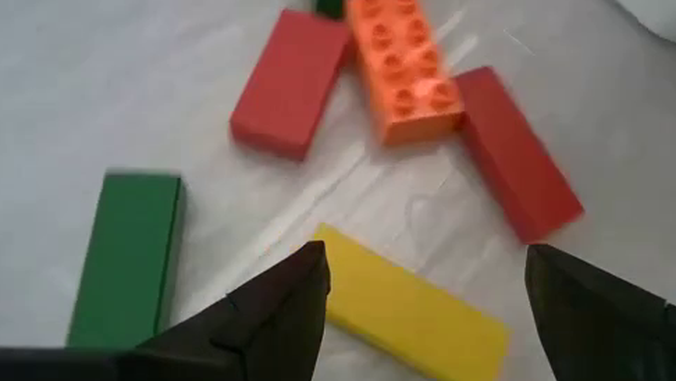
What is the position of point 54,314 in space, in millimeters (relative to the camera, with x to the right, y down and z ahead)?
(-91, 40, 153)

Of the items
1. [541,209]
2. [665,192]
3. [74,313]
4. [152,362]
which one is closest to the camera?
[152,362]

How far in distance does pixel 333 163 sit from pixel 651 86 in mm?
175

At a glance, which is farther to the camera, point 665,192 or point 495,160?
point 665,192

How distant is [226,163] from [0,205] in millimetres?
76

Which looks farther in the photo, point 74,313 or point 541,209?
point 541,209

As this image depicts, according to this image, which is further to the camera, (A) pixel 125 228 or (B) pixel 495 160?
(B) pixel 495 160

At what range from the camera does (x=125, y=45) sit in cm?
19.3

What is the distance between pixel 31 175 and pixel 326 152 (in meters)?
0.107

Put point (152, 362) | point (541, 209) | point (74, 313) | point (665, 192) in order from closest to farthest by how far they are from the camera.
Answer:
1. point (152, 362)
2. point (74, 313)
3. point (541, 209)
4. point (665, 192)

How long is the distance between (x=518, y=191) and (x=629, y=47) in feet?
0.423

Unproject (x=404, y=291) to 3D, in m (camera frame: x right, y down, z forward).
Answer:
(0.023, 0.034, 0.152)

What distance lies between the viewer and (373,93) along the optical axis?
18.2 cm

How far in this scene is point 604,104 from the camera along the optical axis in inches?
8.35

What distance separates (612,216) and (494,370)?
0.096 m

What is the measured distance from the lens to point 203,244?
167 millimetres

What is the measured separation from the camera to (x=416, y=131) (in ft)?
0.594

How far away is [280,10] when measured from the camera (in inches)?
8.24

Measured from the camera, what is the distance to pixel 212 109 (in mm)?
187

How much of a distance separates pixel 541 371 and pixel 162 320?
134mm

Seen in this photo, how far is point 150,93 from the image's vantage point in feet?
0.611

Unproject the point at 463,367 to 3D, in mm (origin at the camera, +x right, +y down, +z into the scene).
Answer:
(41, 58, 144)

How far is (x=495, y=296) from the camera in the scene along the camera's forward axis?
17.0 centimetres
